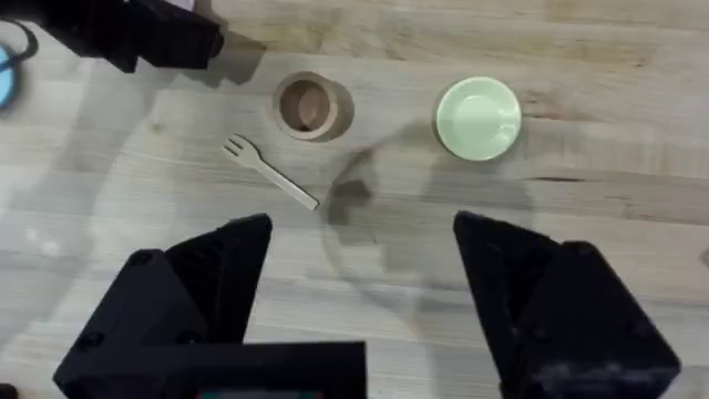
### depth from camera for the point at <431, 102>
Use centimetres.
roughly 40.0 centimetres

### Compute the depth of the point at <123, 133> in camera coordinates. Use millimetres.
roughly 420 millimetres

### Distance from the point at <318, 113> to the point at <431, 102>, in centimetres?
roughly 11.2 centimetres

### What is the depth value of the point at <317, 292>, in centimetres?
roughly 42.3 centimetres

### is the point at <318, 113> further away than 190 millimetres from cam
yes

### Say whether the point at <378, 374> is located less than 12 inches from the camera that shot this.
no

